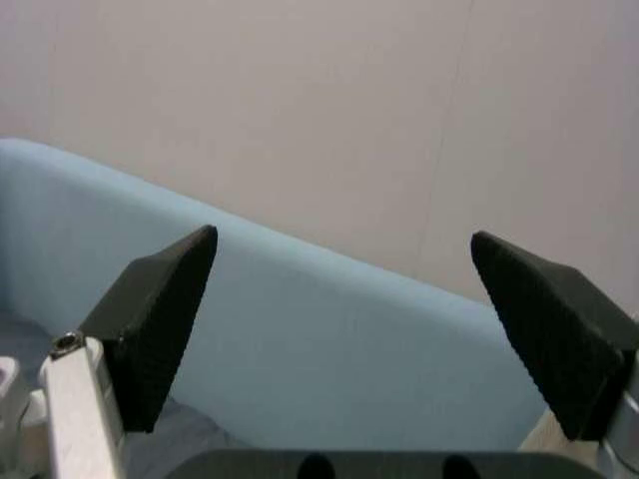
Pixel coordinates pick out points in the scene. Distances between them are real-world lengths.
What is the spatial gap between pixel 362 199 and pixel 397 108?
7.43 inches

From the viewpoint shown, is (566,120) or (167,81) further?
(167,81)

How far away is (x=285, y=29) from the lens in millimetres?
844

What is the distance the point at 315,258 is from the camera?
75.3cm

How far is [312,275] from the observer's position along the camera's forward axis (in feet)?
2.421

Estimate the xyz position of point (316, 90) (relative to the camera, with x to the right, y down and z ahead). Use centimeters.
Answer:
(-0.1, -29.5, 84.1)

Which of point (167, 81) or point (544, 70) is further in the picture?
point (167, 81)

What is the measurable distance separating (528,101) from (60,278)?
49.75 inches

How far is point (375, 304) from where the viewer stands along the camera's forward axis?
2.324ft

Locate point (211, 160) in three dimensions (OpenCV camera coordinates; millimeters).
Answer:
(-302, -174, 923)

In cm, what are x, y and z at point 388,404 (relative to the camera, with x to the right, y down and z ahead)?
(16.0, 27.1, 71.1)

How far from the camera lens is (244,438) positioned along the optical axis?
0.791m

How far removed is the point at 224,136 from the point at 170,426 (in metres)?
0.568

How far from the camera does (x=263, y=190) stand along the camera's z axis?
89.6 centimetres

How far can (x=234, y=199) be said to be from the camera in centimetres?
91.7

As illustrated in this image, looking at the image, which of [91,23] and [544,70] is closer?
[544,70]

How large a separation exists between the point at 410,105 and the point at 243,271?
511mm

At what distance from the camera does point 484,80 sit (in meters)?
0.754

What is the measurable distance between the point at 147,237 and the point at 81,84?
19.44 inches

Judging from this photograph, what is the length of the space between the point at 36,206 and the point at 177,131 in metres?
0.419

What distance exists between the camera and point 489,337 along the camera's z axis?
0.664 metres
